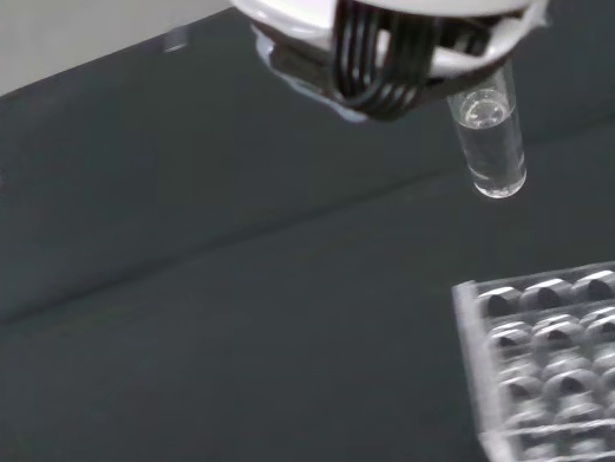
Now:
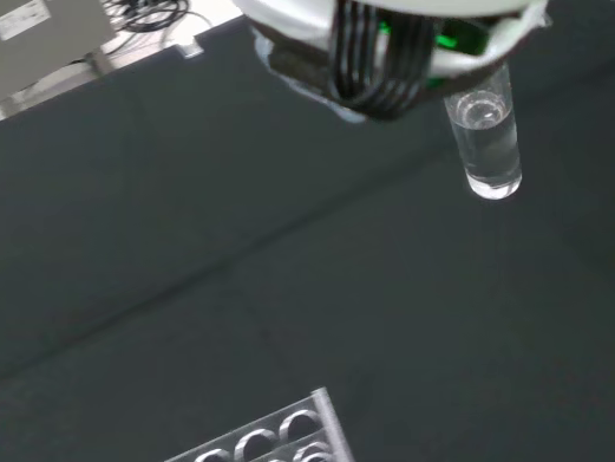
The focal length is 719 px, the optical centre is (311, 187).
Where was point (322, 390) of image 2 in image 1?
out of view
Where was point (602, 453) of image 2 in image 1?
out of view
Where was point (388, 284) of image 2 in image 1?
out of view
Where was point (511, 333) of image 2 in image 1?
out of view
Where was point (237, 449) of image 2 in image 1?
out of view
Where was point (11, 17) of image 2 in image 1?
out of view
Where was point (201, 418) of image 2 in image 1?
out of view
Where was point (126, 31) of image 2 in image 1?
out of view
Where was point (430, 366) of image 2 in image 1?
out of view
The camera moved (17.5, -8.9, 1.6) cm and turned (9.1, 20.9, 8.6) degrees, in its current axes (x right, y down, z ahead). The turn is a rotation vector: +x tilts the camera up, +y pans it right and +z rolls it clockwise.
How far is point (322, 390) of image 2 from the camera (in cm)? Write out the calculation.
In image 1: out of view, so can't triangulate
Depth ≈ 46.1 cm
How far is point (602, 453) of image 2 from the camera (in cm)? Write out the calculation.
In image 1: out of view, so can't triangulate
Depth ≈ 40.2 cm
